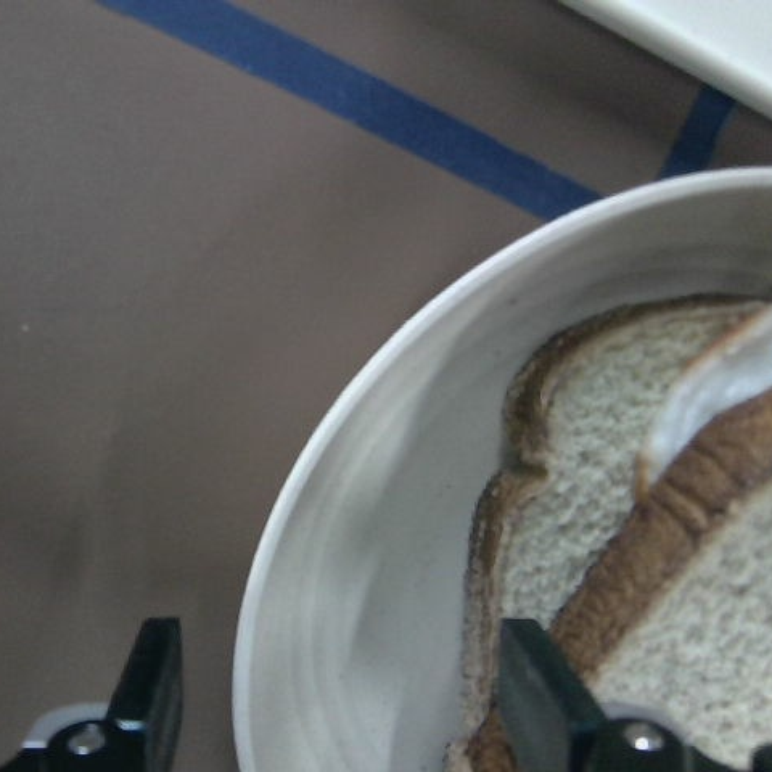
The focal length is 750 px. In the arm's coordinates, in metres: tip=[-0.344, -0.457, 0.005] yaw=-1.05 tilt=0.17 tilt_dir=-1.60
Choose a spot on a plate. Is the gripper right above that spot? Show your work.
Plate: pixel (348, 639)
Where the gripper would land: (336, 655)
Error right in the image ≈ 0.003 m
Error up in the image ≈ 0.003 m
Image right, in the arm's axes = (cos(yaw), sin(yaw)) = (cos(-1.05), sin(-1.05)) = (0.498, -0.867)
Image up, in the arm's axes = (-sin(yaw), cos(yaw)) = (0.867, 0.498)
Move = error right * image right + error up * image up = 0.003 * (0.498, -0.867) + 0.003 * (0.867, 0.498) = (0.004, -0.001) m
New position = tip + move = (-0.344, -0.457) + (0.004, -0.001) = (-0.340, -0.458) m
Length of the move = sqrt(0.004^2 + (-0.001)^2) = 0.004 m
Lined up (within 0.02 m)? 0.004 < 0.02, so yes
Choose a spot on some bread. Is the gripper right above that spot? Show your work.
Bread: pixel (584, 401)
Where the gripper would land: (336, 655)
Error right in the image ≈ 0.048 m
Error up in the image ≈ 0.055 m
Image right, in the arm's axes = (cos(yaw), sin(yaw)) = (cos(-1.05), sin(-1.05)) = (0.498, -0.867)
Image up, in the arm's axes = (-sin(yaw), cos(yaw)) = (0.867, 0.498)
Move = error right * image right + error up * image up = 0.048 * (0.498, -0.867) + 0.055 * (0.867, 0.498) = (0.072, -0.014) m
New position = tip + move = (-0.344, -0.457) + (0.072, -0.014) = (-0.272, -0.471) m
Length of the move = sqrt(0.072^2 + (-0.014)^2) = 0.073 m
Lined up (within 0.02 m)? 0.073 >= 0.02, so no
